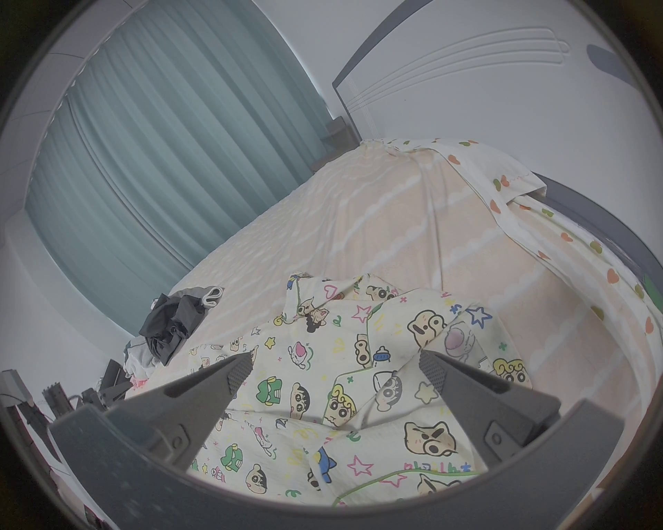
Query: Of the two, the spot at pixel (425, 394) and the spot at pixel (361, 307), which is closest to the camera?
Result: The spot at pixel (425, 394)
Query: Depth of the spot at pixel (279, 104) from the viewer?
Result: 103 centimeters
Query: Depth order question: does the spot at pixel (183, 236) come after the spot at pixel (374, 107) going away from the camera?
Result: Yes
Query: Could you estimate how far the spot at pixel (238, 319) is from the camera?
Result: 42 centimeters
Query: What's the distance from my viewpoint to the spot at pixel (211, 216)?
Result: 128 centimeters
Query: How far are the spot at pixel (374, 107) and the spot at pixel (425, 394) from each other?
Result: 96 centimeters
